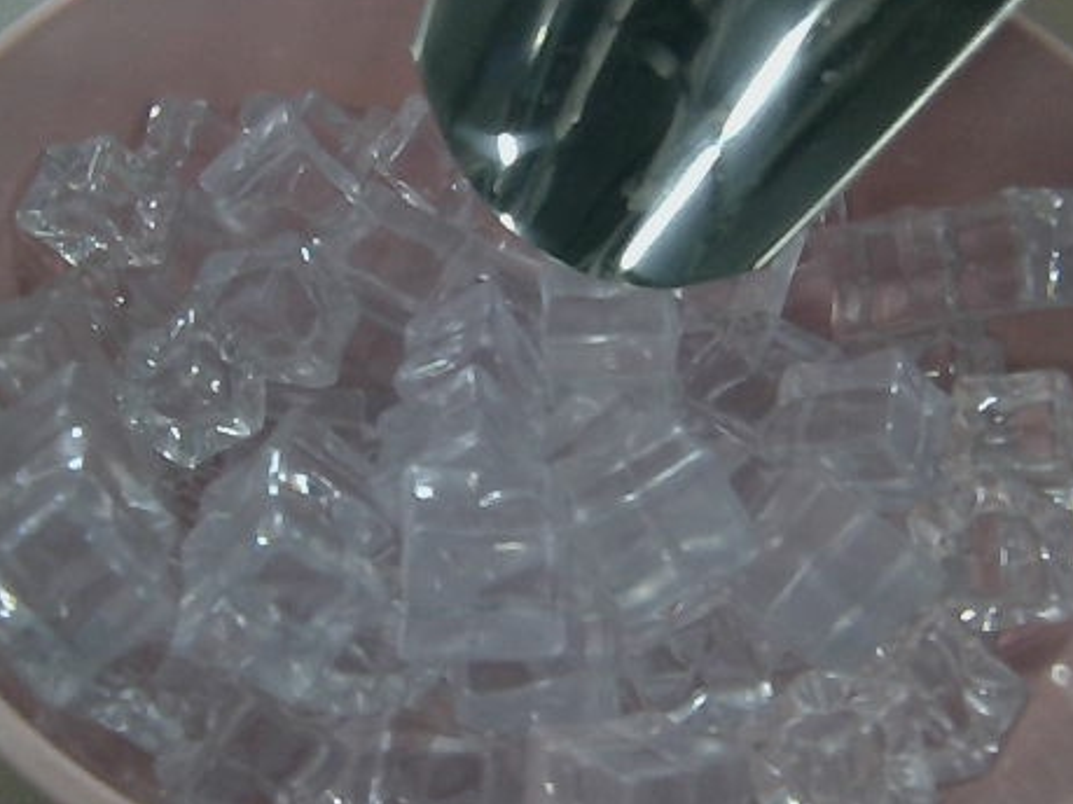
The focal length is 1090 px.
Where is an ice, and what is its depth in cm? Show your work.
Location: (842, 774)
Edge pixels: (753, 767), (929, 767)
Apparent span = 929 - 753 = 176 px
Physical span ~ 2.4 cm
Distance from the camera = focal length * physical span / apparent span = 1090 * 2.4 / 176 = 14.9 cm
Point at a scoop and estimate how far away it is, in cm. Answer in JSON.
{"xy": [690, 17], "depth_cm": 14.5}
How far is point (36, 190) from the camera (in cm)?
19.4
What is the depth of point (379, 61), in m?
0.233
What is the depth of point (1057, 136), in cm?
19.1
